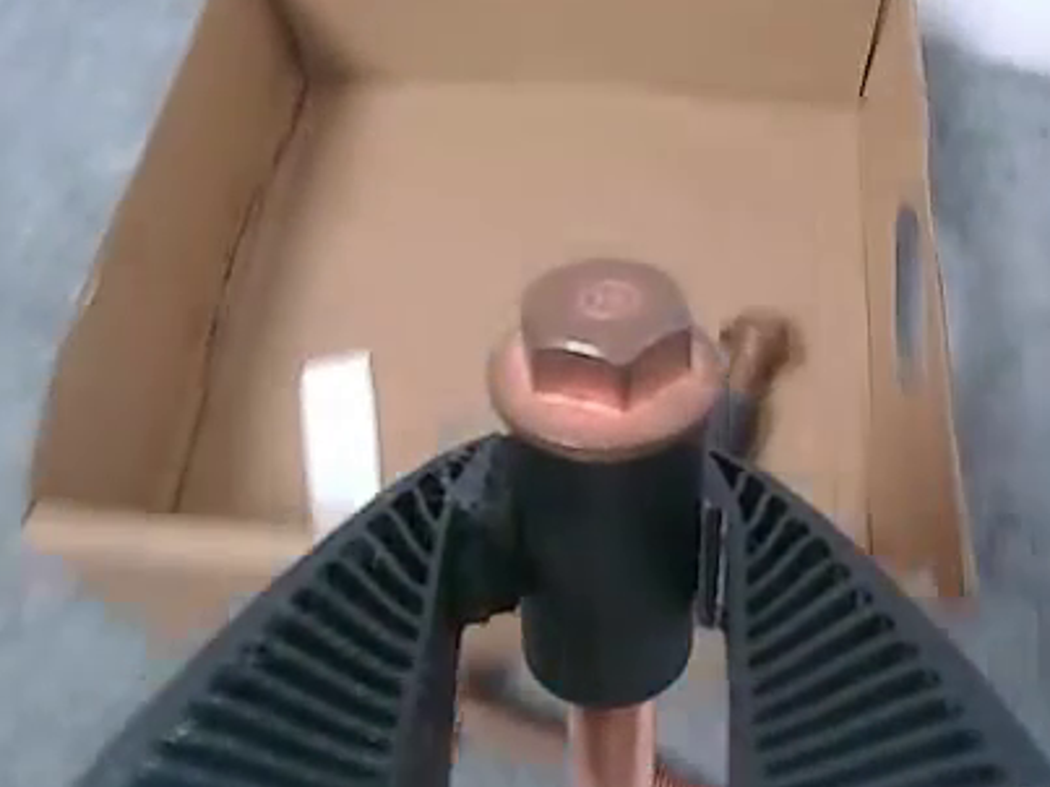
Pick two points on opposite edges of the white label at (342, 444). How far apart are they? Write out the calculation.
Physical span ≈ 2.0 cm
Endpoints: (304, 447), (380, 442)
Apparent span = √((380 - 304)² + (447 - 442)²) = 76 px
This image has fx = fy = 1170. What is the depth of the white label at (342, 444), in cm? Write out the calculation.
Depth = focal length × physical span / apparent span = 1170 × 2.0 / 76 = 30.8 cm
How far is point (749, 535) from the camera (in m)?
0.112
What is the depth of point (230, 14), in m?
0.330
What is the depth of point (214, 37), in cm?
32.2
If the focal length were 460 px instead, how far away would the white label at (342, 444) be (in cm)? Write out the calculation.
Depth = focal length × physical span / apparent span = 460 × 2.0 / 76 = 12.1 cm
